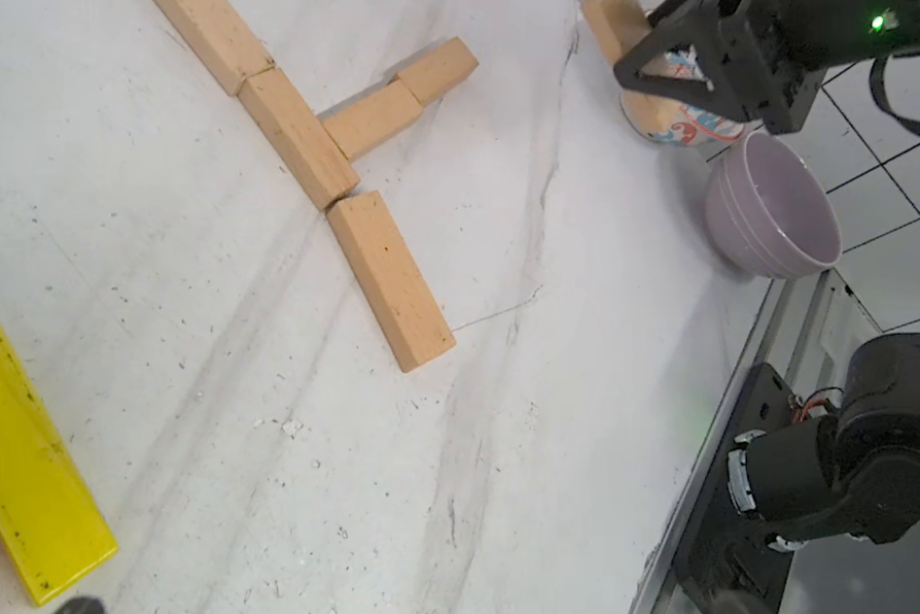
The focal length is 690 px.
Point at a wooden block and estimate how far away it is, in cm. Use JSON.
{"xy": [363, 225], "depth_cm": 36.2}
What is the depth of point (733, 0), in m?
0.329
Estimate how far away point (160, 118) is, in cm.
34.0
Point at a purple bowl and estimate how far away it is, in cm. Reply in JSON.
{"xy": [795, 250], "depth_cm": 50.6}
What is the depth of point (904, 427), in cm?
35.6
